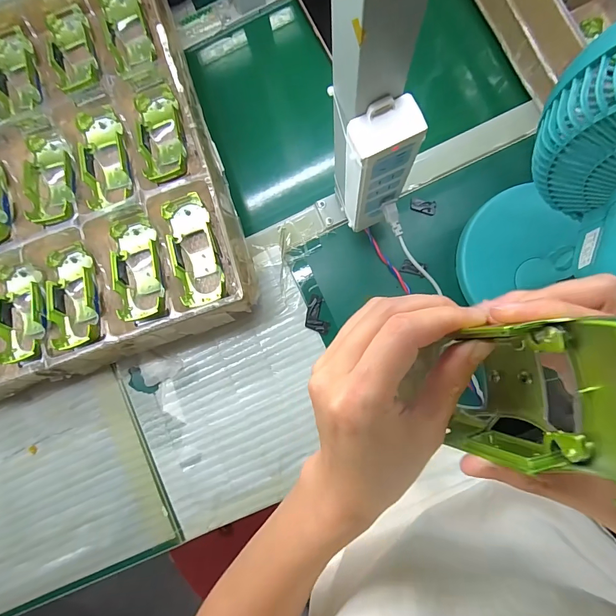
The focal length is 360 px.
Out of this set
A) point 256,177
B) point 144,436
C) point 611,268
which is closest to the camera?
point 611,268

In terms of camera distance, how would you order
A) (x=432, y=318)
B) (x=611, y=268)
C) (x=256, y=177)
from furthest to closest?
(x=256, y=177)
(x=611, y=268)
(x=432, y=318)

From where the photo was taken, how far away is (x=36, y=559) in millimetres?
498

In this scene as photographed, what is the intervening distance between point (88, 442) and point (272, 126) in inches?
25.68

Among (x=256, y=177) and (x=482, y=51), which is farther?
(x=256, y=177)

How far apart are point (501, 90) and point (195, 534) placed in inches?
30.05

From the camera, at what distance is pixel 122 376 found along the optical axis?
1.661 feet

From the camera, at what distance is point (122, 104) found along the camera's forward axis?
1.469 feet

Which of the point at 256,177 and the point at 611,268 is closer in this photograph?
the point at 611,268

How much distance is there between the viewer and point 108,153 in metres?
0.48

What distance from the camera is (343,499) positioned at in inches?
6.95

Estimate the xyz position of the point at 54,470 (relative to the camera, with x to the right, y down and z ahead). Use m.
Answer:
(-0.354, 0.227, 0.507)

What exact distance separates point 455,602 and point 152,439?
0.42 meters

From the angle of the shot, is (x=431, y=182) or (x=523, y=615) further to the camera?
(x=431, y=182)

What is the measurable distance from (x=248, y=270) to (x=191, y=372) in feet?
0.57

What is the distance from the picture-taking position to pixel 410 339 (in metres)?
0.14

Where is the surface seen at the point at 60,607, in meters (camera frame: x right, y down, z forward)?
(-0.923, 1.117, 1.353)

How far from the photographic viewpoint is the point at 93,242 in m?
0.46

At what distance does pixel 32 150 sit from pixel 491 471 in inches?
23.71

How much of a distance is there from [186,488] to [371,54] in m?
0.85

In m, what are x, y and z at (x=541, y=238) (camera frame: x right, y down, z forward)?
(0.278, -0.083, 0.433)

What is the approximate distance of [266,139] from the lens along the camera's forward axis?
755 millimetres

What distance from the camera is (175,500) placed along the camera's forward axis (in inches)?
19.34
